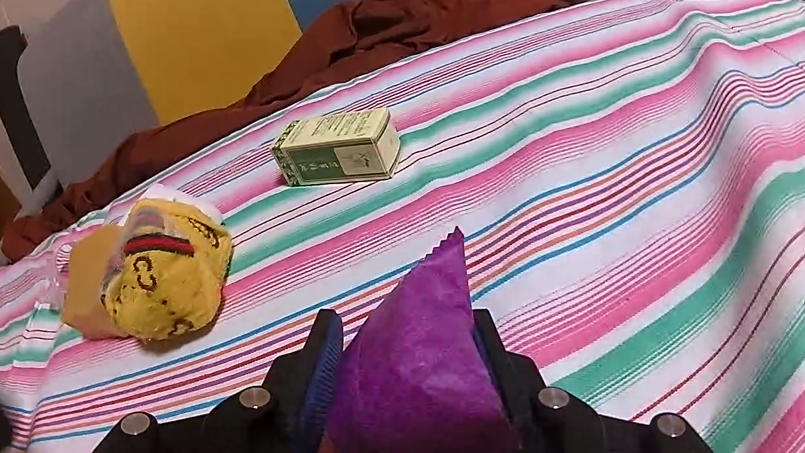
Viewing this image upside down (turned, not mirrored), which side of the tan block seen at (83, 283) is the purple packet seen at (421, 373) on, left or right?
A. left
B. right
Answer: A.
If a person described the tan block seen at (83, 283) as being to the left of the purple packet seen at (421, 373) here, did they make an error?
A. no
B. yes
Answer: A.
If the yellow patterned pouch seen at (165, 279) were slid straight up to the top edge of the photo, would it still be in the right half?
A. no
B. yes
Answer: A.
